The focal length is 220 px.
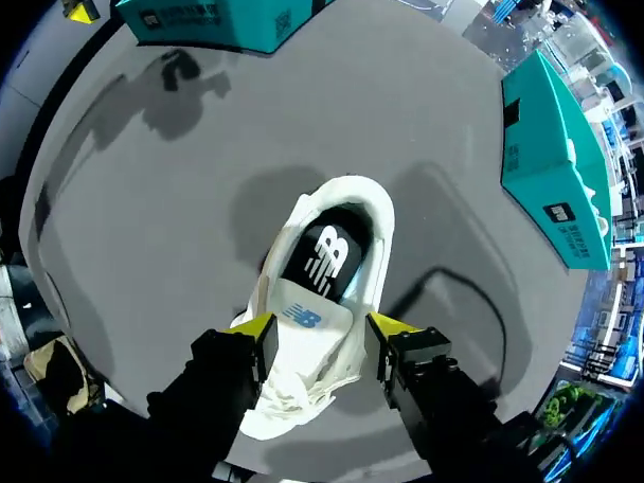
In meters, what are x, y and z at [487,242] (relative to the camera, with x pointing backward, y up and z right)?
(-0.258, -0.003, 0.237)

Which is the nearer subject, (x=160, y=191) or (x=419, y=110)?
(x=160, y=191)

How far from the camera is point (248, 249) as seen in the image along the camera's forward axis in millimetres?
229

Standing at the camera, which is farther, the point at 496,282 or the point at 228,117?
the point at 496,282

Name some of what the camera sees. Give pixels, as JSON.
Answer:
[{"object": "dark insole", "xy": [327, 254]}]

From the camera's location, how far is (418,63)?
256 mm

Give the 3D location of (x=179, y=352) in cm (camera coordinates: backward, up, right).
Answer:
(-21.6, -14.1, -17.8)

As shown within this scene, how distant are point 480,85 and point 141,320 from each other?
0.67 m

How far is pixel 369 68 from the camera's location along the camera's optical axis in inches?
9.74

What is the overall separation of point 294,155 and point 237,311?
184 millimetres

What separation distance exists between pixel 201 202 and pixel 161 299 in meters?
0.13

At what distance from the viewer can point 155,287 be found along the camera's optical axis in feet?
0.71

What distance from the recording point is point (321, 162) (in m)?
0.24

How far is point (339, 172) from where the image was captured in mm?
240

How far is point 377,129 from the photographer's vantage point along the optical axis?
246 mm

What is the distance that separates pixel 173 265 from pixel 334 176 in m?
0.21

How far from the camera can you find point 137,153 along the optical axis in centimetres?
21.5
